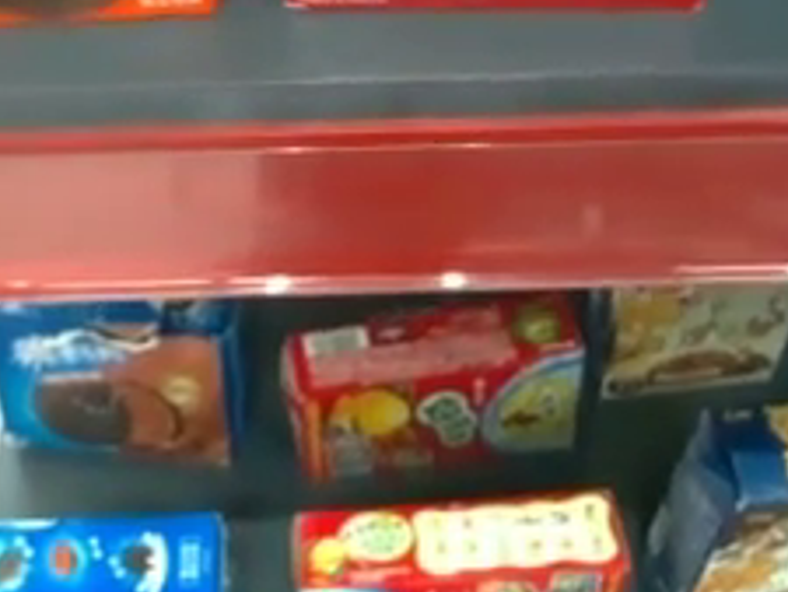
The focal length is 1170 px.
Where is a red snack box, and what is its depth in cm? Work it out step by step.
Location: (436, 576)
Opposite edges: (300, 591), (629, 565)
Apparent span = √((629 - 300)² + (591 - 565)²) = 330 px
Real span ≈ 14.4 cm
Distance from the camera = focal length × real span / apparent span = 1170 × 14.4 / 330 = 51.1 cm
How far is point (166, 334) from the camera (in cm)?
55.4
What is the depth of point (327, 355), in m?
0.558
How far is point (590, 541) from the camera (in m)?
0.511
